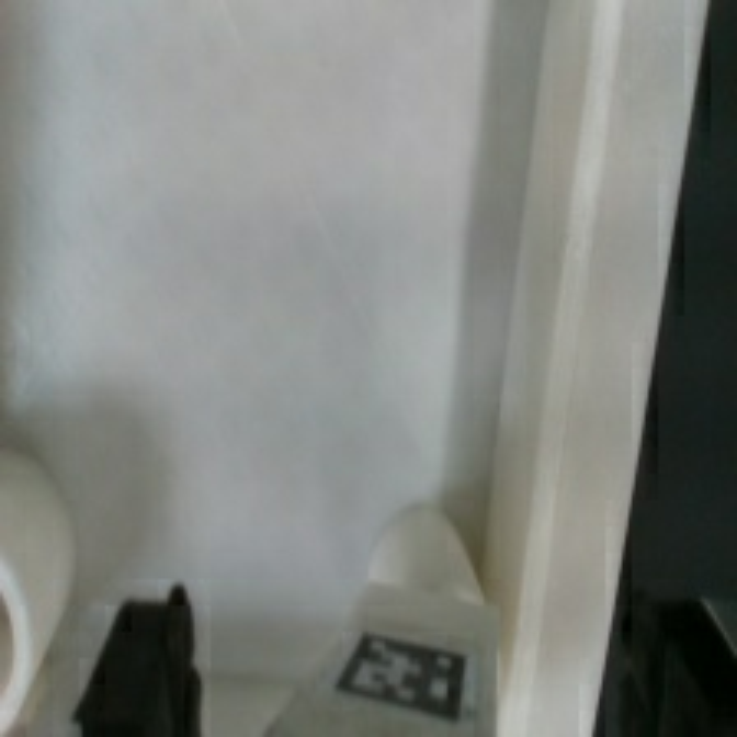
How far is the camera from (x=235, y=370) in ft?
0.466

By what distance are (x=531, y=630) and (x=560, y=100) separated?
76 mm

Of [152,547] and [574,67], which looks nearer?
[574,67]

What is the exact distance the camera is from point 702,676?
0.074 metres

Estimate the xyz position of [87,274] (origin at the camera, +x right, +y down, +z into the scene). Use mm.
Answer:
(-73, -13, 134)

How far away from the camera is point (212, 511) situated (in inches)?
5.79

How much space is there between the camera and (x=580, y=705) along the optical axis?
14.2 cm

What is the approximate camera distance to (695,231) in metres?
0.155

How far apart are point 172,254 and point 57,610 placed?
0.060 meters

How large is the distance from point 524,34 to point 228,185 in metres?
0.081

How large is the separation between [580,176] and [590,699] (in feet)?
0.261

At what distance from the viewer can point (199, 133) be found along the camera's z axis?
0.132 m

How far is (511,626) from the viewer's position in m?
0.138

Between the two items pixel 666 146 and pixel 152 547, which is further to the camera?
pixel 152 547

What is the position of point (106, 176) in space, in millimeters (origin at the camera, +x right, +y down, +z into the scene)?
(-67, -26, 131)

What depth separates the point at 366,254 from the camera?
14.2cm

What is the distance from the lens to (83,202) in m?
0.131

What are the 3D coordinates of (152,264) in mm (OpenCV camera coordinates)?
(-57, -14, 135)

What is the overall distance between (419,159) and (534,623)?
2.96 inches

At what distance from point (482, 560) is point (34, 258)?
0.430 feet

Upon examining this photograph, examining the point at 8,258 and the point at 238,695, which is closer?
the point at 8,258
